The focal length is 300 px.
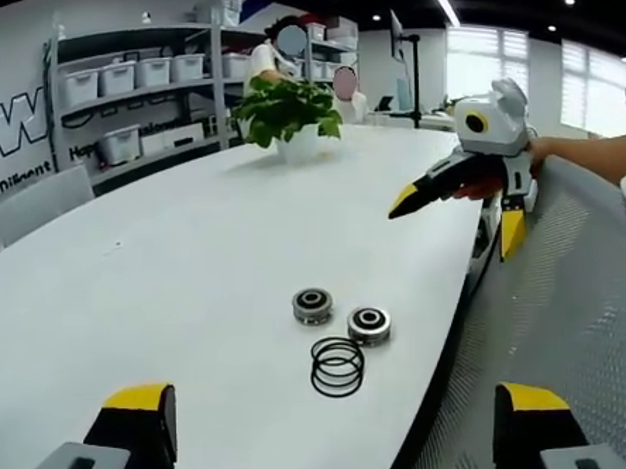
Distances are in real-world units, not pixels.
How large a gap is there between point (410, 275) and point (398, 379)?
164 mm

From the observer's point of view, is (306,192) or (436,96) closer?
(306,192)

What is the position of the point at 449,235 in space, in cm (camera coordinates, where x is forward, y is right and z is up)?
(44.9, 21.9, 0.0)

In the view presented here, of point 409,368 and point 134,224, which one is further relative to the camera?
point 134,224

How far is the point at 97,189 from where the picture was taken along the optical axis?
2.04 metres

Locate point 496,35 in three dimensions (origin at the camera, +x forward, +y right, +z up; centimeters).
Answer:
(381.8, 322.5, 379.8)

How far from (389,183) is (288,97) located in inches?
17.15

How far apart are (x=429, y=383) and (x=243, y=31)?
3.15 m

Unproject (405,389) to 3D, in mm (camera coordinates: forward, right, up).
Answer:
(212, 73, -127)

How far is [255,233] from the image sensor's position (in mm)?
506

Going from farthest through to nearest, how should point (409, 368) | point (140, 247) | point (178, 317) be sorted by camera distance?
point (140, 247) > point (178, 317) > point (409, 368)

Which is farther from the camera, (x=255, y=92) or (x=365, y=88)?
(x=365, y=88)

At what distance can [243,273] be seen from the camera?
39.2 centimetres

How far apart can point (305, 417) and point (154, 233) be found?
501 millimetres

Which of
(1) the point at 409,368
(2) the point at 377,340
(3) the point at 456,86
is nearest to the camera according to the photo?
(1) the point at 409,368

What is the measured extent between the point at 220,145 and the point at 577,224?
2.85 m

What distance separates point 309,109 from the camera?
0.87m

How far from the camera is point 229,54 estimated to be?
2.42 metres

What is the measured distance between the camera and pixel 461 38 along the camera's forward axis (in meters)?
4.24

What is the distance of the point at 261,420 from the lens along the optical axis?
7.81 inches

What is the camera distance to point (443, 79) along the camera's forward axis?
475.4 cm

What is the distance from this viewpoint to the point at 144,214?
672mm

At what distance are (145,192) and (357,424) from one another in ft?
3.14
